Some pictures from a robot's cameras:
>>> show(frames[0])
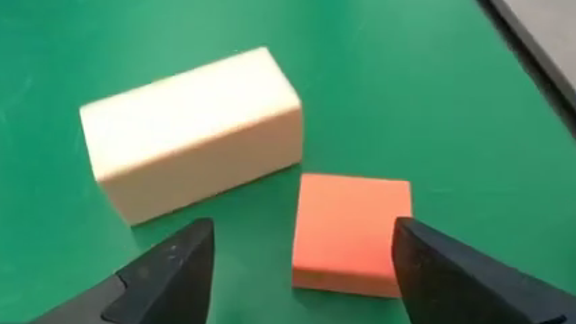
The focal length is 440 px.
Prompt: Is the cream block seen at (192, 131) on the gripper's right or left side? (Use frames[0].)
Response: Left.

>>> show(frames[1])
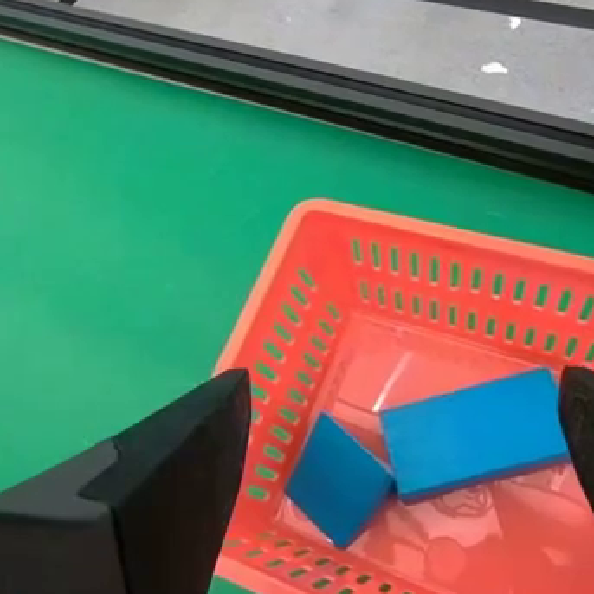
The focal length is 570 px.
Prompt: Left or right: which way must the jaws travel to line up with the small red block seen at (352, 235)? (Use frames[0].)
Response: Right.

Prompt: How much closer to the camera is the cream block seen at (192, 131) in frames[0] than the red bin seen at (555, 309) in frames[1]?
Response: 5.2 cm.

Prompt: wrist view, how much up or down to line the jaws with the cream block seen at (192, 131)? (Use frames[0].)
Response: 2.4 cm up.

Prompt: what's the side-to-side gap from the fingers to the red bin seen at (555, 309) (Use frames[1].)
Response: 5.3 cm right.

